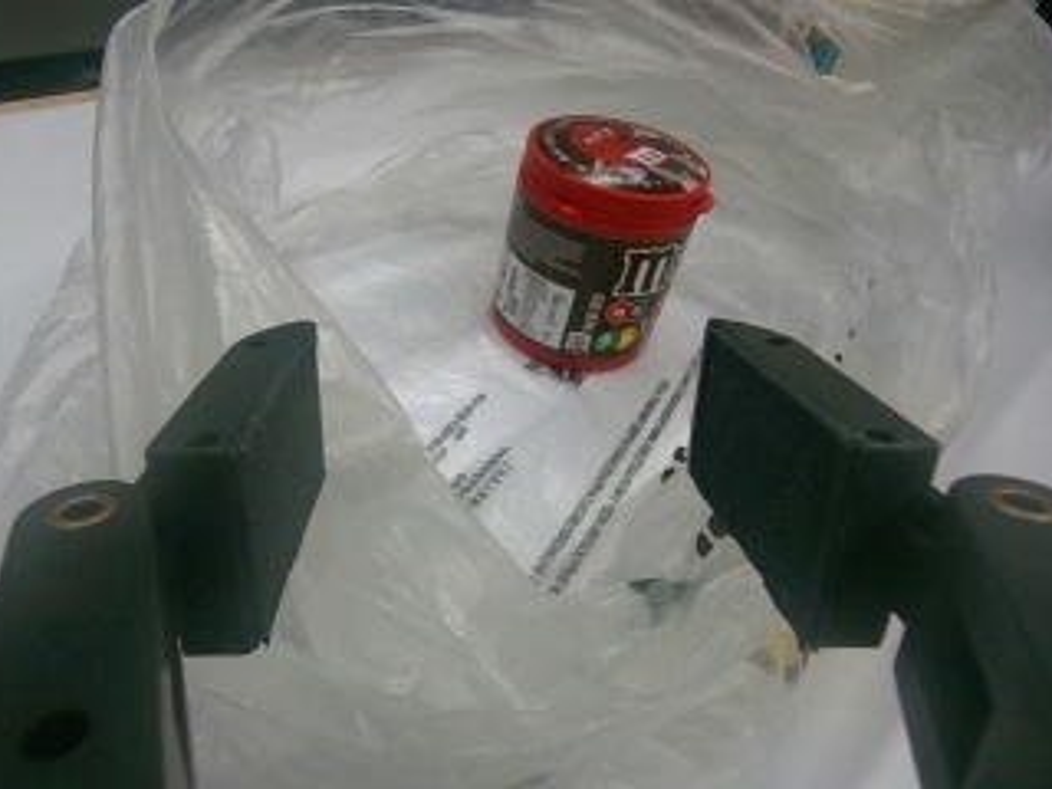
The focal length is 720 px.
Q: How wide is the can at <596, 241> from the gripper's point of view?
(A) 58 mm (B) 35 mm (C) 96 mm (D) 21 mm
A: (A) 58 mm
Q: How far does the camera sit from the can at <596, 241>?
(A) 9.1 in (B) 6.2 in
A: (A) 9.1 in
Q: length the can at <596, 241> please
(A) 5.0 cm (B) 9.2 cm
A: (B) 9.2 cm
